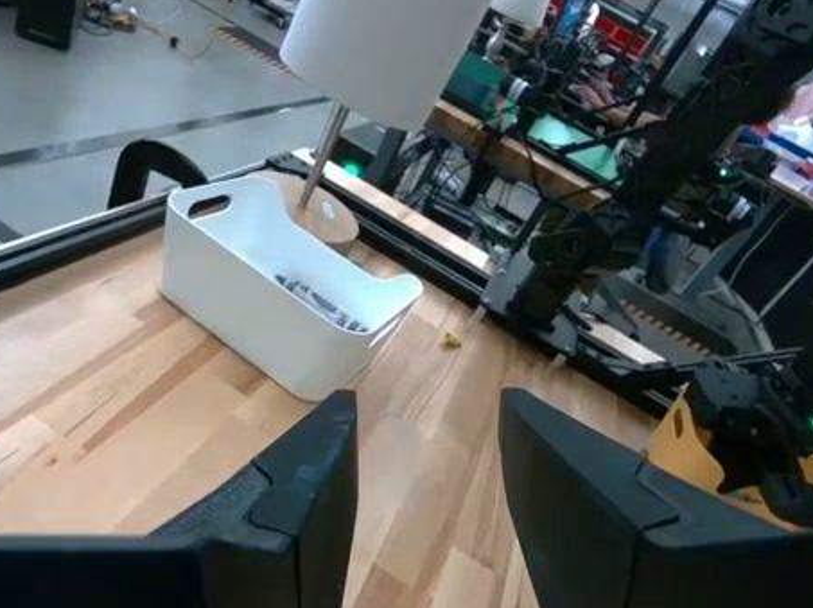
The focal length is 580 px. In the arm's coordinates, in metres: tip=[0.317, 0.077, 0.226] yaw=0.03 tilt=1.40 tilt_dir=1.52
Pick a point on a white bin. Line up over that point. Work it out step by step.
White bin: at (243, 302)
Spot straight below the gripper: below the image
Gap right in the image ≈ -0.046 m
Gap up in the image ≈ 0.300 m
Image right, in the arm's axes = (cos(yaw), sin(yaw)) = (cos(0.03), sin(0.03)) = (1.000, 0.030)
Image up, in the arm's axes = (-sin(yaw), cos(yaw)) = (-0.030, 1.000)
Move = gap right × image right + gap up × image up = -0.046 × (1.000, 0.030) + 0.300 × (-0.030, 1.000) = (-0.055, 0.299) m
New position = tip + move = (0.317, 0.077) + (-0.055, 0.299) = (0.262, 0.376) m
Distance to move = √((-0.055)² + 0.299²) = 0.304 m
Already lined up (within 0.02 m)? 0.304 ≥ 0.02, so no
